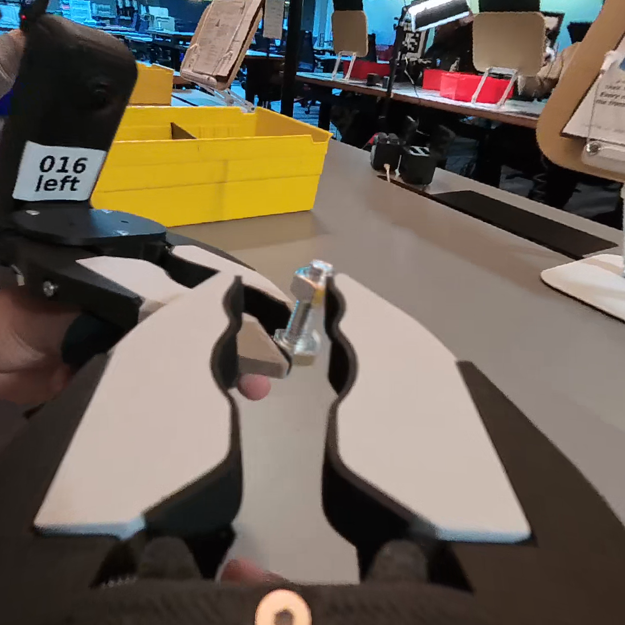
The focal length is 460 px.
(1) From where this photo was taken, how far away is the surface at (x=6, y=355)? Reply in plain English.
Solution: 0.211 m, roughly.
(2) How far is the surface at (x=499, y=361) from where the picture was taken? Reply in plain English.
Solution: 0.367 m from the camera.
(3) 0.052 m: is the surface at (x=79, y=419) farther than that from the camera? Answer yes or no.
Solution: Yes.
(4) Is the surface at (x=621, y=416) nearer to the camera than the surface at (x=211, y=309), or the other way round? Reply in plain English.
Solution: It's the surface at (x=211, y=309).
